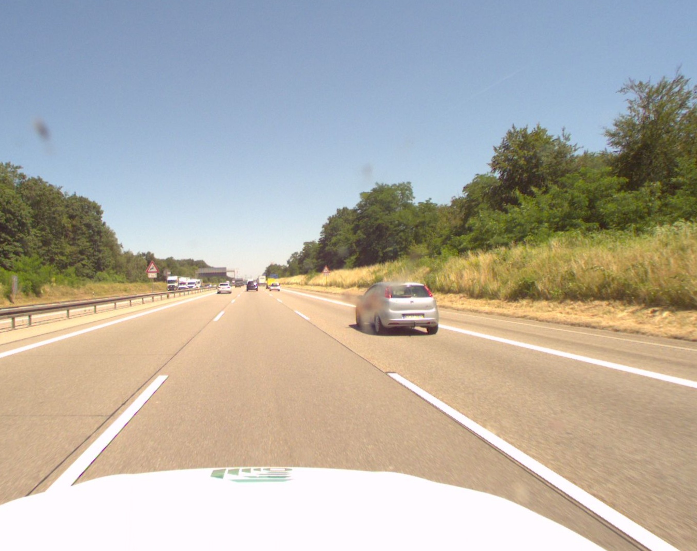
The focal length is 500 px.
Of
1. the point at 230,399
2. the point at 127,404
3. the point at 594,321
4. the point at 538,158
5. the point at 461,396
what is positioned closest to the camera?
the point at 127,404

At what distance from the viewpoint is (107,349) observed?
422 inches

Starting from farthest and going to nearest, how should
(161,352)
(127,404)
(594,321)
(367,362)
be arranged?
1. (594,321)
2. (161,352)
3. (367,362)
4. (127,404)

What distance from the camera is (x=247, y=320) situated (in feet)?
63.3

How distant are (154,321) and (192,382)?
503 inches

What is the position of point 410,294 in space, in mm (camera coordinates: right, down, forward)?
(1409, 496, 13482)

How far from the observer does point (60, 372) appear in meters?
7.66

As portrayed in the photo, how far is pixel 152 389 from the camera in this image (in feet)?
21.9

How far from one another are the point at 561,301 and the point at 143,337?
1578cm

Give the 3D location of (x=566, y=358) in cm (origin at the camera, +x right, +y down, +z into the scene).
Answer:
(384, 152, 1033)

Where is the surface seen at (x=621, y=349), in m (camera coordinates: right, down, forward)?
(5.34, 1.51, 11.68)

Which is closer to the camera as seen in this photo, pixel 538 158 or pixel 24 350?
pixel 24 350

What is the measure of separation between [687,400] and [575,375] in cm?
168

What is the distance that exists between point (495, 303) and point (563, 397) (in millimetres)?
18465

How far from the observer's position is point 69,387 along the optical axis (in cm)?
664

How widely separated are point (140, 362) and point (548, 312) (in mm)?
15147

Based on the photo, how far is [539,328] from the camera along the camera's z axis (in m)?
16.3

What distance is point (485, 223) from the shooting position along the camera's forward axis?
4961cm

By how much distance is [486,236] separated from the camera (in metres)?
49.2

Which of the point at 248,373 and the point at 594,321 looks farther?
the point at 594,321

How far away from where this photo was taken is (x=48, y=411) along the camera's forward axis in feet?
17.5

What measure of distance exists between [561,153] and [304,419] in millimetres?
53047
